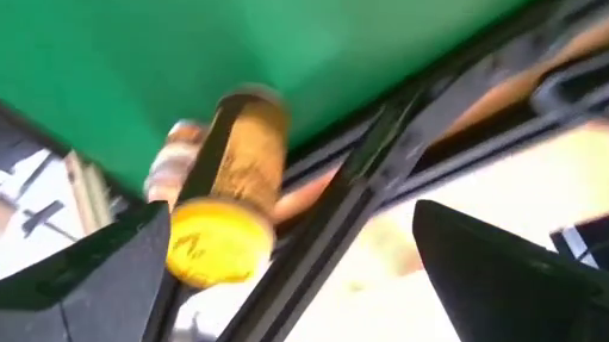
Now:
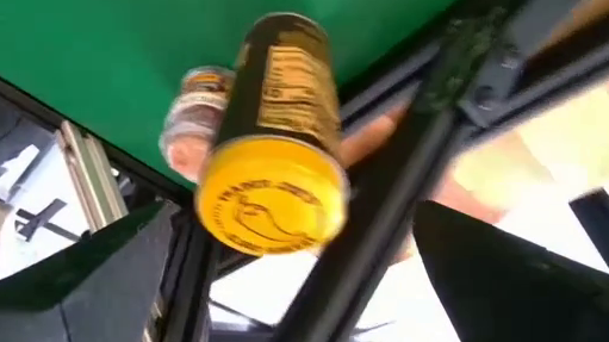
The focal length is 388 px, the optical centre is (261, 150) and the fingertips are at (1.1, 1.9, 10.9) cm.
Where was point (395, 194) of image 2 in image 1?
[315, 249]
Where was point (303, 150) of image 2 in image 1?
[242, 213]
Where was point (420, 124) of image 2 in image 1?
[339, 195]
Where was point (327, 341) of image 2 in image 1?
out of view
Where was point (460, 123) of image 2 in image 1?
[370, 197]
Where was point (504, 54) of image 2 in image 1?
[406, 144]
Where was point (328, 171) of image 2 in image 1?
[259, 228]
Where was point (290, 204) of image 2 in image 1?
[226, 252]
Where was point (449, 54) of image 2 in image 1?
[370, 136]
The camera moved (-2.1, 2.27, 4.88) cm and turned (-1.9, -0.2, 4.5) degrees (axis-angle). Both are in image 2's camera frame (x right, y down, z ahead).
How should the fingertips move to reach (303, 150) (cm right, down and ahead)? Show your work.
Match in image 1: (242, 213)
Lens distortion: small
With the camera's turn undone = (242, 213) rotated by (1.9, 0.2, -4.5) degrees = (248, 201)
Disparity in x = 248 - 303 = -55 px
Pixels from centre = 248 - 261 = -13 px
Depth = (focal length * move right - pixels from centre * move ahead) / disparity = (388 * (-2.1) - (-13) * 4.88) / (-55) = (-814.8 - (-63.44)) / (-55) = -751.36 / (-55) = 13.7 cm
Right of the camera = (x - centre x) * depth / focal length = (303 - 261) * 13.7 / 388 = 1.5 cm
Down from the camera = (y - centre y) * depth / focal length = (150 - 150) * 13.7 / 388 = 0.0 cm
From the fingertips = (right, down, depth) - fingertips = (1.5, 0.0, 13.7) - (1.1, 1.9, 10.9) = (0.4, -1.9, 2.8) cm
Is that point where the fingertips would close? no
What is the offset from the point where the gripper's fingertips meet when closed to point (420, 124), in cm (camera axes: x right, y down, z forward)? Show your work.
Match in image 1: (339, 195)
Lens distortion: small
With the camera's turn undone = (339, 195) rotated by (1.9, 0.2, -4.5) degrees = (343, 176)
Disparity in x = 343 - 420 = -77 px
Pixels from centre = 343 - 261 = 82 px
Depth = (focal length * move right - pixels from centre * move ahead) / disparity = (388 * (-2.1) - 82 * 4.88) / (-77) = (-814.8 - 400.16) / (-77) = -1214.96 / (-77) = 15.8 cm
Right of the camera = (x - centre x) * depth / focal length = (420 - 261) * 15.8 / 388 = 6.5 cm
Down from the camera = (y - centre y) * depth / focal length = (124 - 150) * 15.8 / 388 = -1.1 cm
From the fingertips = (right, down, depth) - fingertips = (6.5, -1.1, 15.8) - (1.1, 1.9, 10.9) = (5.4, -3.0, 4.9) cm
Is that point where the fingertips would close? no
